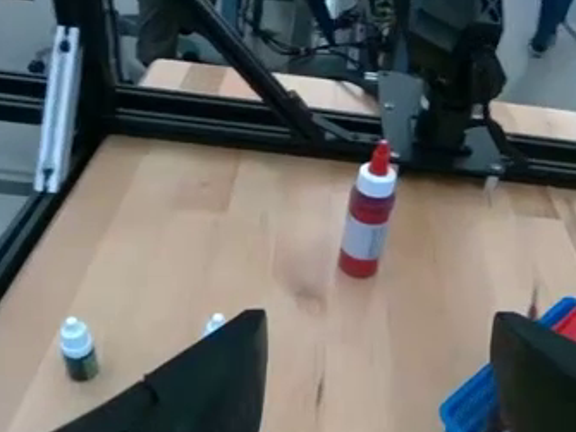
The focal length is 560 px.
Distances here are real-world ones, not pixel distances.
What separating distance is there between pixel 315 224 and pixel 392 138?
15.1 cm

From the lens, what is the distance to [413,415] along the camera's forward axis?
0.36 meters

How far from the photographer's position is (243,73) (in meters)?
0.55

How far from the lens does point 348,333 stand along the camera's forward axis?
41.3 centimetres

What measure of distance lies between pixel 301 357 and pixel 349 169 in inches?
9.79

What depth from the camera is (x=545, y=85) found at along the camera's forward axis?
2.82 meters

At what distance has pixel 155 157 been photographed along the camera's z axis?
0.57 metres

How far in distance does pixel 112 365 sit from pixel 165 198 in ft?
0.61

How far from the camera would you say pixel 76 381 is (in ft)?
1.20

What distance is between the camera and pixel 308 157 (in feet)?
1.96

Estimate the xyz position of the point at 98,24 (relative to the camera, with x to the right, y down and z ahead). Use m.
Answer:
(-0.174, -0.176, 0.541)

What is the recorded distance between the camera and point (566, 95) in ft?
9.02

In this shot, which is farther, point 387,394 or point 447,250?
point 447,250

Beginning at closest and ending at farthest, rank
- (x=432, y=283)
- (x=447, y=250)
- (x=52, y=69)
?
(x=432, y=283), (x=447, y=250), (x=52, y=69)

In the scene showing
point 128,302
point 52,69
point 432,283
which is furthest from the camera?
point 52,69

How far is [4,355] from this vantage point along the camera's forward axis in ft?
1.25

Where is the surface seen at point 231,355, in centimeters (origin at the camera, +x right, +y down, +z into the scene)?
(-0.8, 2.1, 8.3)

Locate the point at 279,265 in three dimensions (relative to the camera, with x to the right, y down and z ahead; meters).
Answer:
(-0.006, 0.042, 0.465)

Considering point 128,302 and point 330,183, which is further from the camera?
point 330,183

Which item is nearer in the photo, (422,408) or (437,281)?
(422,408)

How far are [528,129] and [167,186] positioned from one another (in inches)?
17.51

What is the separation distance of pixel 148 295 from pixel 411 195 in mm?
275

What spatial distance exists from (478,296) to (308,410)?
182mm
